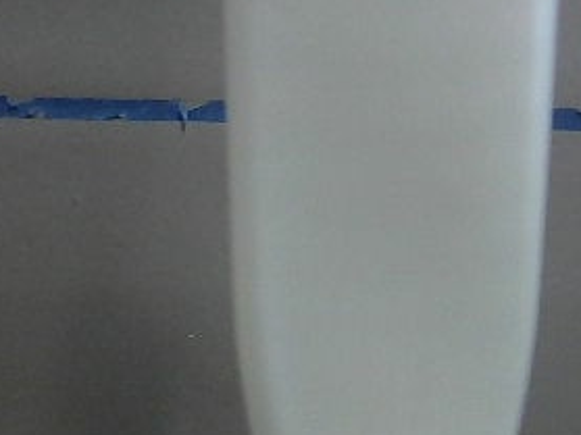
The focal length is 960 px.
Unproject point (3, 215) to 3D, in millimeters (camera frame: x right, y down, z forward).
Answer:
(-132, -1, 442)

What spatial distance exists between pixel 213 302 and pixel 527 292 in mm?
336

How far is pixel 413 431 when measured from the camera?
0.359 ft

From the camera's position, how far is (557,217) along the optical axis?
17.25 inches

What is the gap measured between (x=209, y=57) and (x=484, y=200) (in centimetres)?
34.9

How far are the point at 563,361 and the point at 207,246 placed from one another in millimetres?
170

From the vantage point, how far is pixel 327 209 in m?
0.11

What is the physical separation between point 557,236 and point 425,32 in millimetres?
350

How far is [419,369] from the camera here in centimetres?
10.9

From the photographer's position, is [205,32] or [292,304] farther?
[205,32]

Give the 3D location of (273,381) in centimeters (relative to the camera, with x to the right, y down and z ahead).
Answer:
(-0.2, 1.9, 11.0)

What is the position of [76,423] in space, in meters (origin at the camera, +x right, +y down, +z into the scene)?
(-0.098, 0.095, 0.436)

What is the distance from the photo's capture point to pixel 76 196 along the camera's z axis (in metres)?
0.44

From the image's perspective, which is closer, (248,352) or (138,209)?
(248,352)

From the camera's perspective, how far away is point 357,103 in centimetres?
10.6

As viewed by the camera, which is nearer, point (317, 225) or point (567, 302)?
point (317, 225)

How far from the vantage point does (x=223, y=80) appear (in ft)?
1.45

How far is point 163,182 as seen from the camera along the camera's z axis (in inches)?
17.37

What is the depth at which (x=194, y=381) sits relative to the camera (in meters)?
0.44

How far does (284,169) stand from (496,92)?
2.5 centimetres

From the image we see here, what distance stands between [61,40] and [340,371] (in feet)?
1.21
